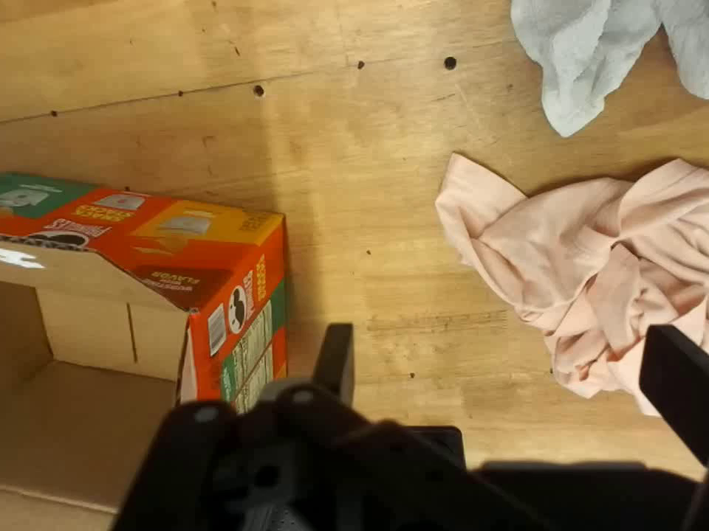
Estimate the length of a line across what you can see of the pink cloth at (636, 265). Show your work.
True span: about 16.5 cm
Edges: (633, 394), (638, 181)
Span in pixels = sqrt((638 - 633)^2 + (394 - 181)^2) = 213 px
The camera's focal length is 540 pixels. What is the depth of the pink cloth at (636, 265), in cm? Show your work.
Distance = focal length * true span / span in pixels = 540 * 16.5 / 213 = 41.8 cm
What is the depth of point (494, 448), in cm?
58.6
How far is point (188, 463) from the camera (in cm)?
9.3
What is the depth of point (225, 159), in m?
0.48
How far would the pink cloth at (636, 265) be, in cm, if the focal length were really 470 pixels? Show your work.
Distance = focal length * true span / span in pixels = 470 * 16.5 / 213 = 36.4 cm
